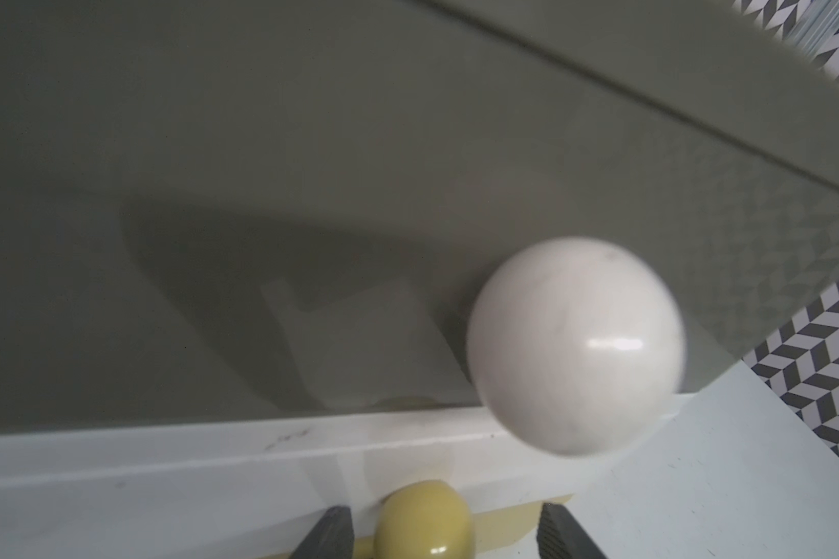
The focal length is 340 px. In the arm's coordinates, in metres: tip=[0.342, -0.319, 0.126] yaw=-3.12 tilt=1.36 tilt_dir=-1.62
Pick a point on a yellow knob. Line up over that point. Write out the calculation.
Yellow knob: at (424, 541)
Where the gripper would land: (429, 513)
Offset right in the image ≈ 0.000 m
Offset up in the image ≈ -0.006 m
Image right, in the arm's axes = (cos(yaw), sin(yaw)) = (cos(-3.12), sin(-3.12)) = (-1.000, -0.022)
Image up, in the arm's axes = (-sin(yaw), cos(yaw)) = (0.022, -1.000)
Move = offset right · image right + offset up · image up = 0.000 · (-1.000, -0.022) + (-0.006) · (0.022, -1.000) = (0.000, 0.006) m
Target = tip + move = (0.342, -0.319) + (0.000, 0.006) = (0.342, -0.313) m
Length of the move = √(0.000² + 0.006²) = 0.006 m
Lined up to begin with (within 0.02 m)? 0.006 < 0.02, so yes
